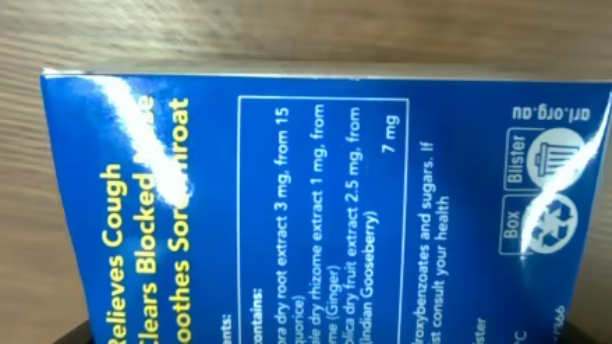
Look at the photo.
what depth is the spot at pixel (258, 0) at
91 mm

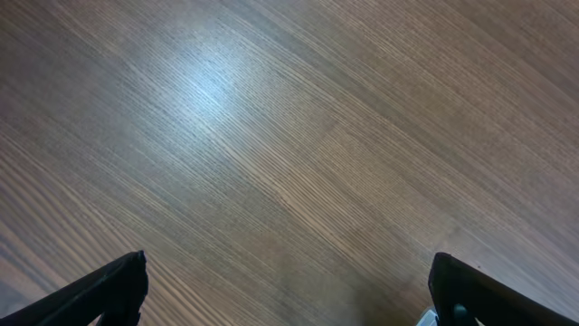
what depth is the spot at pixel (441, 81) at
314 mm

